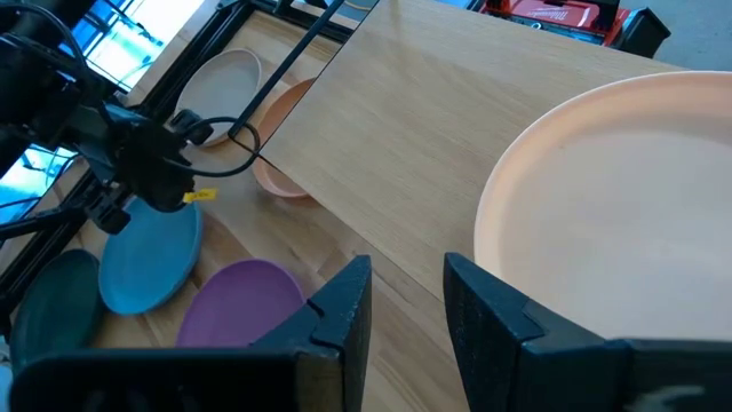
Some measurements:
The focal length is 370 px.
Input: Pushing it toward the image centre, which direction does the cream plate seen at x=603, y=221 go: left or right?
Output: left
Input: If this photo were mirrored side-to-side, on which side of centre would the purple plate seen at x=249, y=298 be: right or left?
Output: right
